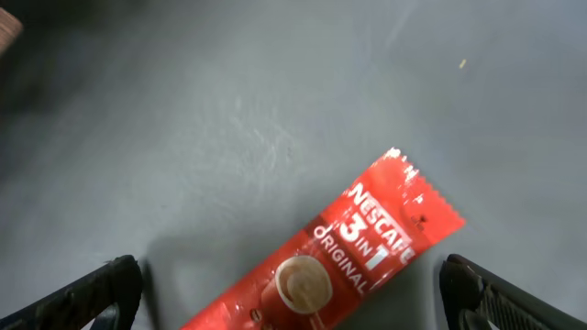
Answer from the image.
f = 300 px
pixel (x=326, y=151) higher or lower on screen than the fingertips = higher
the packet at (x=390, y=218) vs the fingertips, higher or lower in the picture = higher
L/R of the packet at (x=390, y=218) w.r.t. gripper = right
